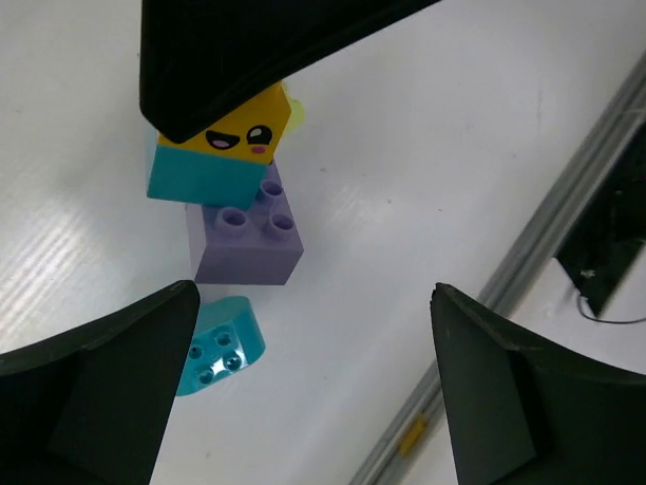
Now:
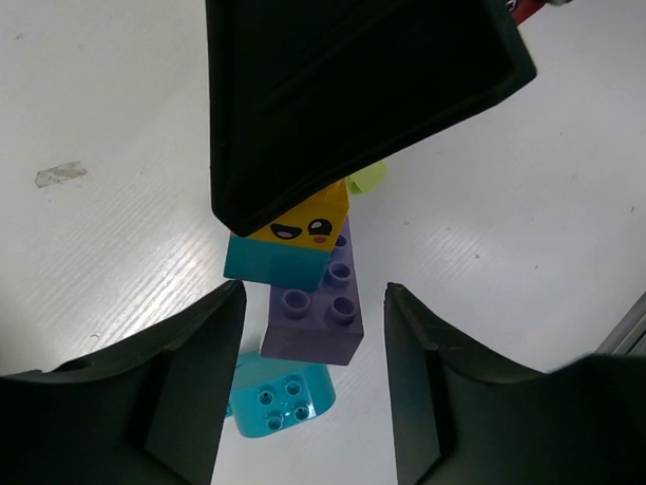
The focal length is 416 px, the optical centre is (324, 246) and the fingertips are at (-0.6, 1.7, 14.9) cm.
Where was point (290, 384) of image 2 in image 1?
[220, 335]
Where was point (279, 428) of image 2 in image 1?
[210, 382]
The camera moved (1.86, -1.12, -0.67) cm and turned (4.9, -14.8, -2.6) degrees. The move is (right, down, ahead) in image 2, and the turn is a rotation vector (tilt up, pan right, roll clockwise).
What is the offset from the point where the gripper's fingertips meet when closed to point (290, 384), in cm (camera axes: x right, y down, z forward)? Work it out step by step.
Match in image 1: (220, 335)
Lens distortion: small
With the camera's turn undone = (220, 335) rotated by (-4.9, 14.8, 2.6) degrees = (324, 367)
Disparity in x = 324 - 290 = 34 px
Pixels from centre = 324 - 324 = 0 px
Depth = (focal length · move right - pixels from centre · move ahead) / disparity = (416 · 1.86 - 0 · (-0.67)) / 34 = (773.76 - 0) / 34 = 773.76 / 34 = 22.8 cm
Right of the camera = (x - centre x) · depth / focal length = (290 - 324) · 22.8 / 416 = -1.9 cm
Down from the camera = (y - centre y) · depth / focal length = (384 - 246) · 22.8 / 416 = 7.6 cm
From the fingertips = (right, down, depth) - fingertips = (-1.9, 7.6, 22.8) - (-0.6, 1.7, 14.9) = (-1.3, 5.9, 7.9) cm
If I closed now, would that point be between the fingertips? no
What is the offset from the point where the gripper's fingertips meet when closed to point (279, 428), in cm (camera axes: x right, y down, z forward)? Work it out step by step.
Match in image 1: (210, 382)
Lens distortion: small
With the camera's turn undone = (210, 382) rotated by (-4.9, 14.8, 2.6) degrees = (312, 414)
Disparity in x = 312 - 279 = 33 px
Pixels from centre = 312 - 324 = -12 px
Depth = (focal length · move right - pixels from centre · move ahead) / disparity = (416 · 1.86 - (-12) · (-0.67)) / 33 = (773.76 - 8.04) / 33 = 765.72 / 33 = 23.2 cm
Right of the camera = (x - centre x) · depth / focal length = (279 - 324) · 23.2 / 416 = -2.5 cm
Down from the camera = (y - centre y) · depth / focal length = (428 - 246) · 23.2 / 416 = 10.1 cm
From the fingertips = (right, down, depth) - fingertips = (-2.5, 10.1, 23.2) - (-0.6, 1.7, 14.9) = (-1.9, 8.4, 8.3) cm
If I closed now, would that point be between the fingertips? no
